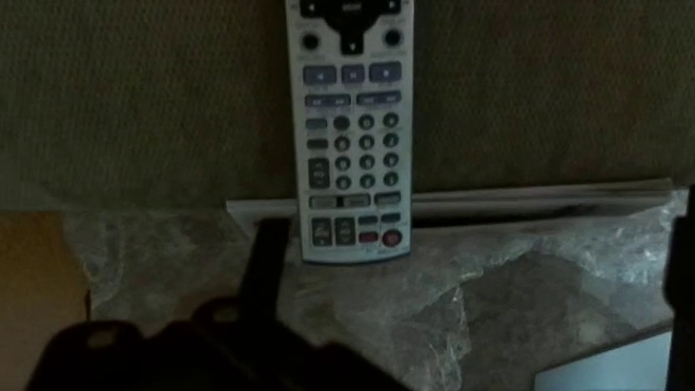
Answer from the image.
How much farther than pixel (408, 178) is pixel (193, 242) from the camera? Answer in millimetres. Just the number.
197

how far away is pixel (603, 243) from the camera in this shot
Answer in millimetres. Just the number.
531

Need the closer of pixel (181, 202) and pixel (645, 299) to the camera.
pixel (181, 202)

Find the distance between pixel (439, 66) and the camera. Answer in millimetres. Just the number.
306

